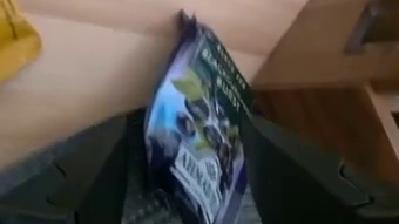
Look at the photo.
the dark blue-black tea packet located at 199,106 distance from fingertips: 0.9 inches
